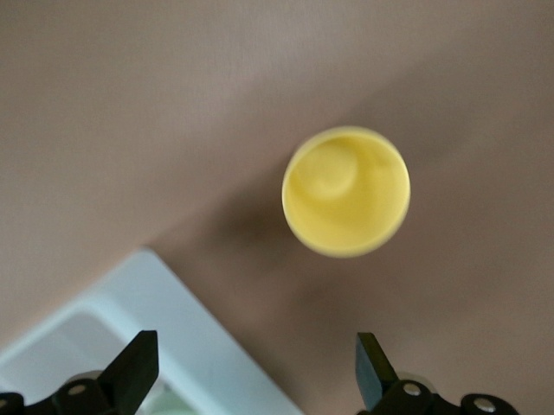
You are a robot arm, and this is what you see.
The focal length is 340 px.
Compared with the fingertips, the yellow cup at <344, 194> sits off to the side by 6.4 cm to the right.
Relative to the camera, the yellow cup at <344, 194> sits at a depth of 28.0 cm.
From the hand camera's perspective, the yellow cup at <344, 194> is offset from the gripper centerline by 6.5 cm up.
